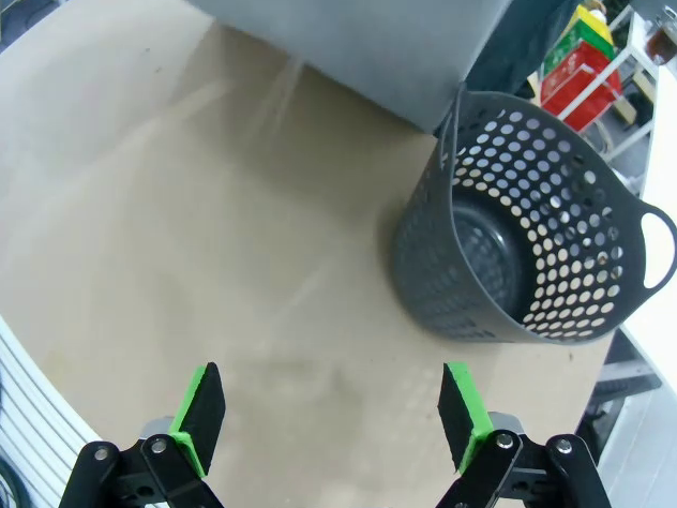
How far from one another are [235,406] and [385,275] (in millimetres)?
238

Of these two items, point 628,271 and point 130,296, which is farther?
point 130,296

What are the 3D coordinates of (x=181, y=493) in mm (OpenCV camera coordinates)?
(-35, 54, 71)

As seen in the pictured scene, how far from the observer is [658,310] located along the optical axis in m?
0.579

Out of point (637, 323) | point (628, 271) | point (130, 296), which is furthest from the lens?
point (637, 323)

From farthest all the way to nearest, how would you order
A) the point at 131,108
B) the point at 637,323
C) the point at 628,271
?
the point at 637,323 > the point at 131,108 > the point at 628,271

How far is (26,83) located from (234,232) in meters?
0.485

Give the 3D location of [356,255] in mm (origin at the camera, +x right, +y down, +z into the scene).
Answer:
(22, 2, 481)

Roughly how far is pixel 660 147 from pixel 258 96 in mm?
1086

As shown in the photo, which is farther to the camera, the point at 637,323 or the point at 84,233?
the point at 637,323

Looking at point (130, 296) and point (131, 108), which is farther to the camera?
point (131, 108)

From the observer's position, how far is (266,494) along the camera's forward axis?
1.222ft

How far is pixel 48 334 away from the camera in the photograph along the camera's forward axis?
37.0cm

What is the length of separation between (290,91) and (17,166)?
0.429 metres

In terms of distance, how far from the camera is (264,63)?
1.795 ft

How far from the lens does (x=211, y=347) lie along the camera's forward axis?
0.412 meters

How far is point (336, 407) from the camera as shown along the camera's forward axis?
1.378 feet

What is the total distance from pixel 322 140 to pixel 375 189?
0.326ft

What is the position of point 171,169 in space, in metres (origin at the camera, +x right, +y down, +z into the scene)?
(-0.216, -0.110, 0.466)

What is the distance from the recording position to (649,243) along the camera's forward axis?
633 millimetres

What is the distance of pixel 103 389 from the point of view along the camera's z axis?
36.8cm

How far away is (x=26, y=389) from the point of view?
1.120 ft

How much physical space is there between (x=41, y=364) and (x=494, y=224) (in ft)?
2.041
